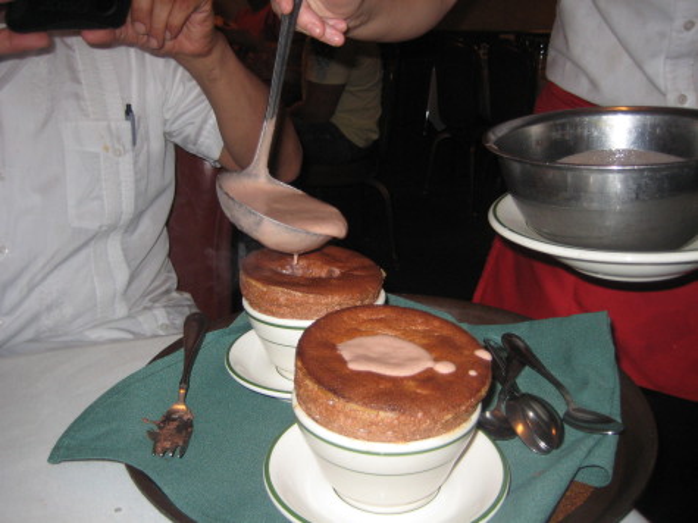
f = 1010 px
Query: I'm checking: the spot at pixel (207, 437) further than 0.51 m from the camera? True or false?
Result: true
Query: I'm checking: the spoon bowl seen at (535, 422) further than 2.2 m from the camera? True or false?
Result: false
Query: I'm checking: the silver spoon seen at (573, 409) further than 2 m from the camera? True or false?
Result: false
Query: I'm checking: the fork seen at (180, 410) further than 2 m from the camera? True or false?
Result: false
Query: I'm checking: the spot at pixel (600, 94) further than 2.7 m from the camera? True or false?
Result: false
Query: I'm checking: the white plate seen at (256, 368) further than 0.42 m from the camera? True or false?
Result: true
